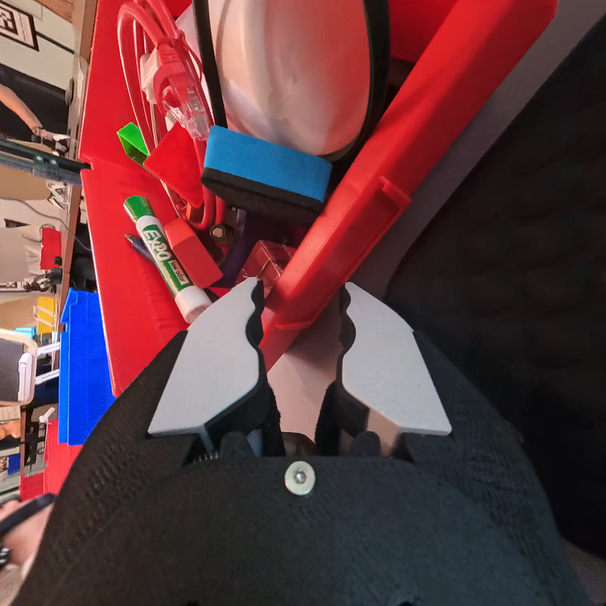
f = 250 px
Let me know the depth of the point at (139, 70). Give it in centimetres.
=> Around 15.1cm.
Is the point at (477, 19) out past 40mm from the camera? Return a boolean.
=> True
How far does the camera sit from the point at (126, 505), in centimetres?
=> Around 4.7cm.
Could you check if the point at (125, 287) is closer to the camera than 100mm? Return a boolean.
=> False
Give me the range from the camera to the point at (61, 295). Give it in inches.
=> Around 71.2in.
